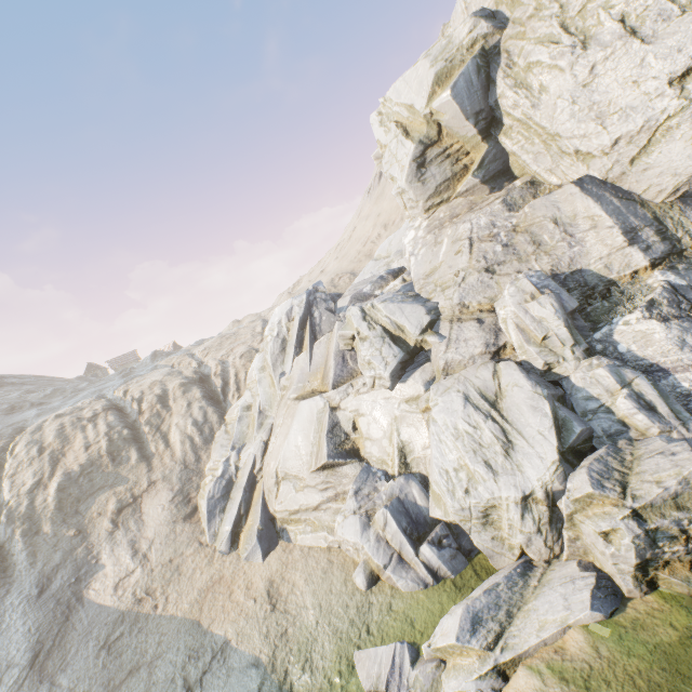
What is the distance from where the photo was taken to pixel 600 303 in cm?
1329

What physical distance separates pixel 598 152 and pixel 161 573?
91.3ft

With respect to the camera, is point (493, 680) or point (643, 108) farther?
point (643, 108)

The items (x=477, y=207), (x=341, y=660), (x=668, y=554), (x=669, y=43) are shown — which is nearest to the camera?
(x=668, y=554)

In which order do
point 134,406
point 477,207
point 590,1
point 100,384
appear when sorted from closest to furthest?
1. point 590,1
2. point 477,207
3. point 134,406
4. point 100,384

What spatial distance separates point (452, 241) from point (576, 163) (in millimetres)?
6157

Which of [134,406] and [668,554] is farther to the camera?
[134,406]

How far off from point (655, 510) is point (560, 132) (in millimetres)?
15392

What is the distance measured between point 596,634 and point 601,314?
1020 cm

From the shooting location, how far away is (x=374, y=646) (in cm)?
1055

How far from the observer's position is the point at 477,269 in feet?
55.0

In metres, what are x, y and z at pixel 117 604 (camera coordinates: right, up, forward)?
(-10.69, -12.10, 16.17)

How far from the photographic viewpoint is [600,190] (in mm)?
14758

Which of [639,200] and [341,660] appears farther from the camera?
[639,200]

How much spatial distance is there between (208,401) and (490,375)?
80.0ft

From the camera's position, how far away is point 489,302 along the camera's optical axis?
51.6 feet

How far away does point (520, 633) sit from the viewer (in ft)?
28.2

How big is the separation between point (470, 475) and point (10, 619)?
22351 millimetres

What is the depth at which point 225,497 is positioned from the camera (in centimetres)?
1959

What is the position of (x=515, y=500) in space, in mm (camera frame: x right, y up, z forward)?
(5059, -4606, 10344)

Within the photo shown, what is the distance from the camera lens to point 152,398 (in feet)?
106

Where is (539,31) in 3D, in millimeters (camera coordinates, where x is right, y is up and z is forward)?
(8594, 13986, 15406)

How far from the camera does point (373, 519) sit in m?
13.5
